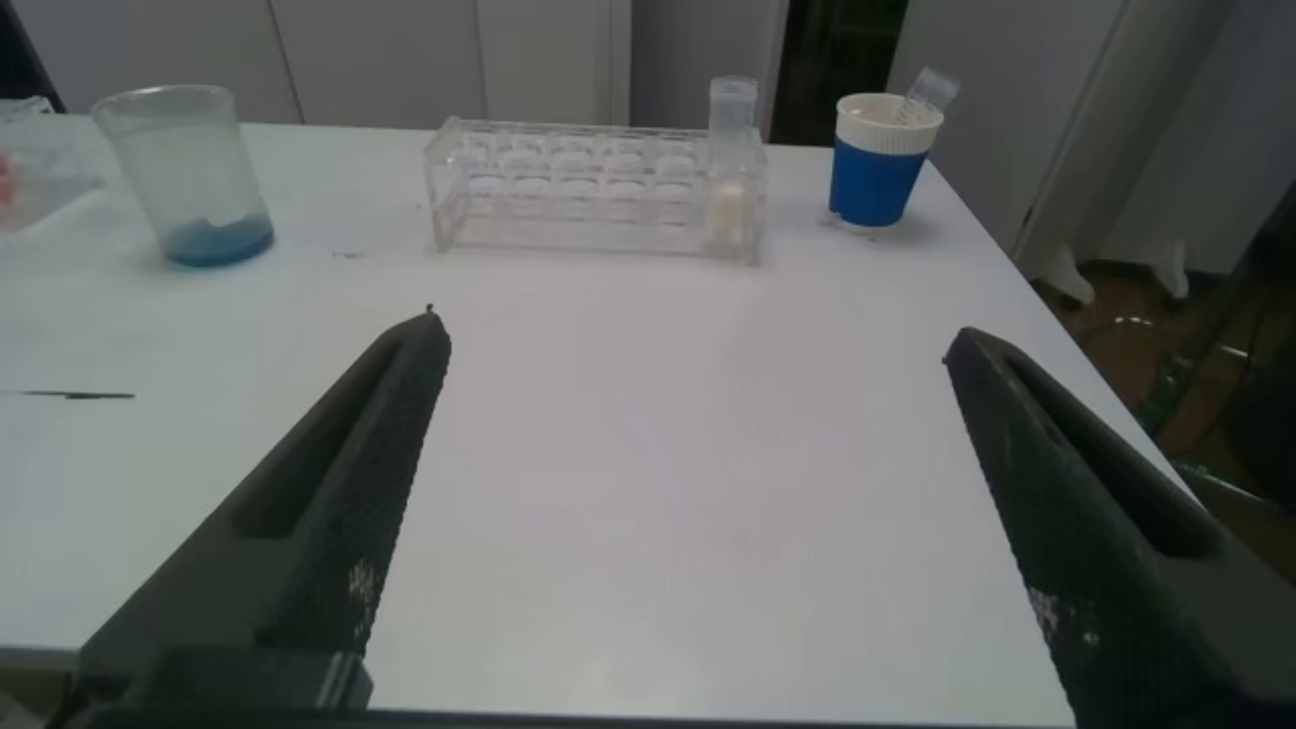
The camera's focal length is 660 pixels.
**What is the depth value of the blue-banded paper cup at pixel 879,152? Answer in mm. Number only.**
478

**Does the blue-banded paper cup at pixel 879,152 measure wider than 30 millimetres across? (Y/N)**
Y

**Give the true size of the blue-banded paper cup at pixel 879,152 along its longest axis. Answer in mm. Number only.**
101

